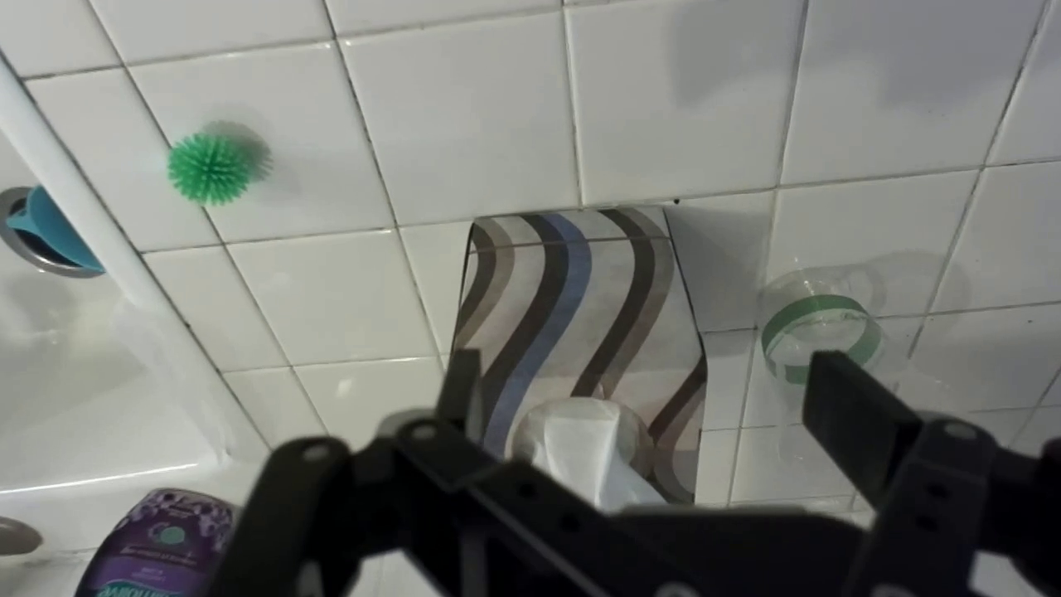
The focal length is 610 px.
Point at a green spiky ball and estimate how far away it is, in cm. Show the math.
Position in the image: (208, 156)
Opposite edges: (205, 205), (213, 135)
Apparent size = sqrt((213 - 205)**2 + (205 - 135)**2) = 70 px
Physical size ~ 3.7 cm
Distance = focal length * physical size / apparent size = 610 * 3.7 / 70 = 32.2 cm
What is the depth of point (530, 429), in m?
0.27
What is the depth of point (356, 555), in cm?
11.3
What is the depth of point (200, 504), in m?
0.54
